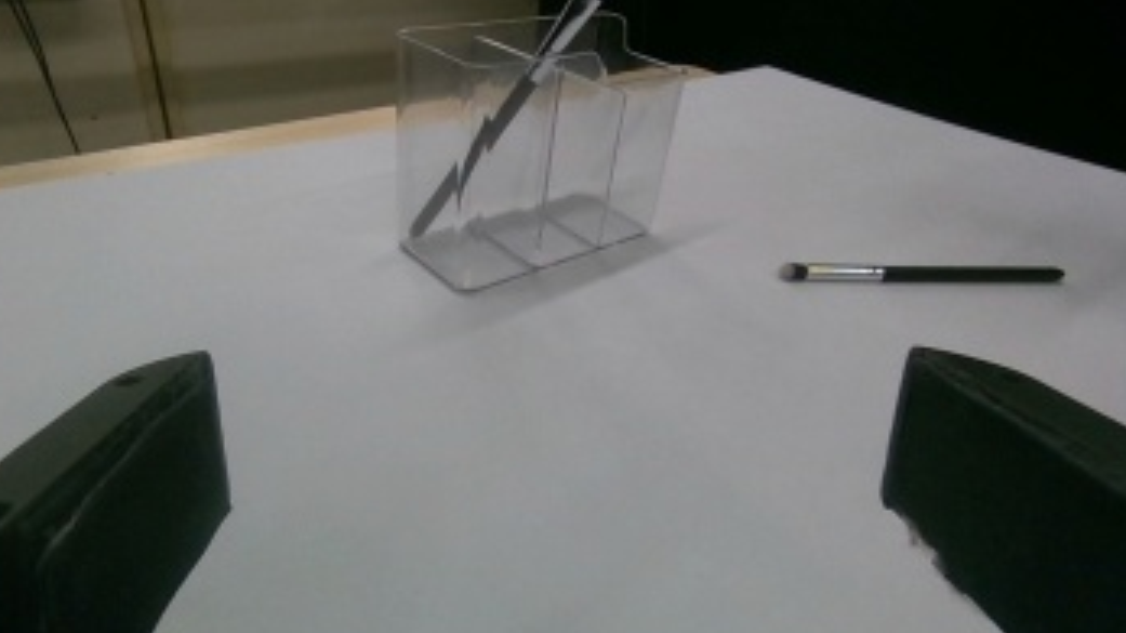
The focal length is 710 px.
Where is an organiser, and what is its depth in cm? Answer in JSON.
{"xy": [527, 163], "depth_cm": 29.5}
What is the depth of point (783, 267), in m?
0.347
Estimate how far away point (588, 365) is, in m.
0.280
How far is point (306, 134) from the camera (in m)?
0.520
